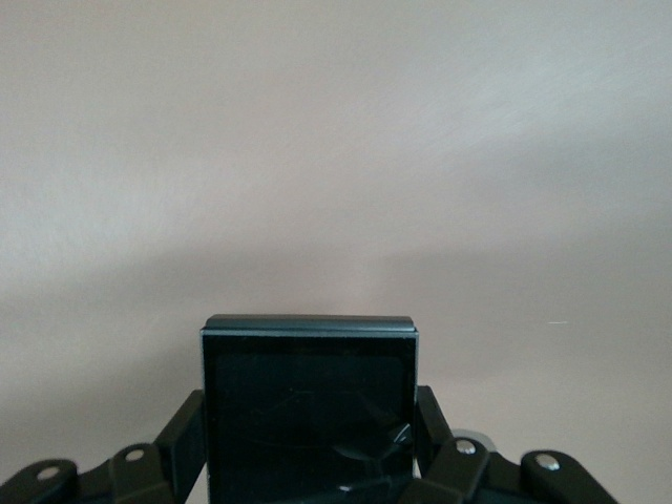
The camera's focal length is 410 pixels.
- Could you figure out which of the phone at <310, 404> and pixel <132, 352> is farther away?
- Pixel <132, 352>
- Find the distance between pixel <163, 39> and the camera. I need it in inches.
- 10.0 in
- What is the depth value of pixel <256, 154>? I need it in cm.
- 26.2 cm
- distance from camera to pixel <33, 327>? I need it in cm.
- 28.3 cm
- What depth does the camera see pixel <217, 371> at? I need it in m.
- 0.138 m
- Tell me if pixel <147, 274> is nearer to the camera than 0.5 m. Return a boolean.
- True
